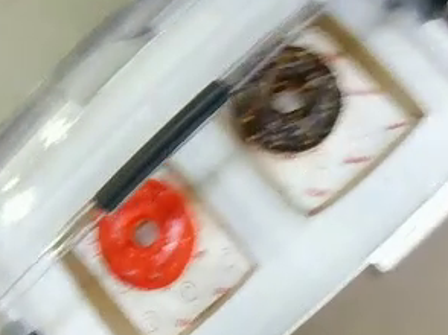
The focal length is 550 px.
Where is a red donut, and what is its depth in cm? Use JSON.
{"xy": [147, 238], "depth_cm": 46.0}
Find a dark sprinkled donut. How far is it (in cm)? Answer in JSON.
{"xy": [288, 107], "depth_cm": 44.3}
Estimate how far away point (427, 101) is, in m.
0.446
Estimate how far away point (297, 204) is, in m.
0.461
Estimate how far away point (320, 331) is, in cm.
45.7
